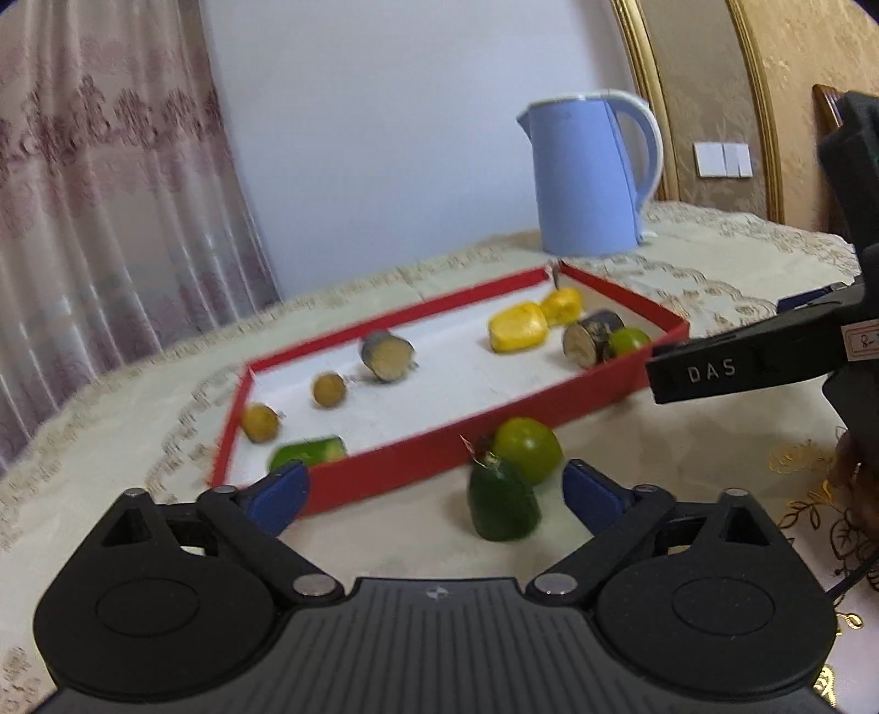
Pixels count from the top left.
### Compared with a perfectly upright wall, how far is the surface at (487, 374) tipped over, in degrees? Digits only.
88

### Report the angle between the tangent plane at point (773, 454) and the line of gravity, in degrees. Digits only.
90

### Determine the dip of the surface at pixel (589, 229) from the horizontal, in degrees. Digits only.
82

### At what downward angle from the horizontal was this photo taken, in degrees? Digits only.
26

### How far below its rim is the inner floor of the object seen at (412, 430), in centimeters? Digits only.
3.2

